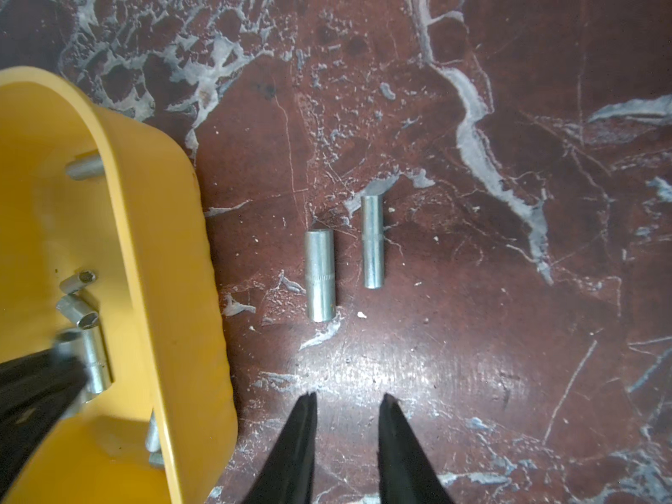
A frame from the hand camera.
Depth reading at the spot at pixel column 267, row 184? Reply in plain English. It's 17 cm away.
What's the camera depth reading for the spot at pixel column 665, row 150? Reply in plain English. Roughly 12 cm.
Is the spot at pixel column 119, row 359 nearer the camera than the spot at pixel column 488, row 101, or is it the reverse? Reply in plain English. It looks like the spot at pixel column 488, row 101 is nearer.
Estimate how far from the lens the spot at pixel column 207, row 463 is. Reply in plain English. I'd say 16 cm.
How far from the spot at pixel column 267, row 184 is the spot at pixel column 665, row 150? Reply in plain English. Roughly 20 cm.
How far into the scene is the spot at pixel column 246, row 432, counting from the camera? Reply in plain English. The depth is 21 cm.
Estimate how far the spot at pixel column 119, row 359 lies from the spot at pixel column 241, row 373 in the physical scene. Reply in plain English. Somewhere around 10 cm.
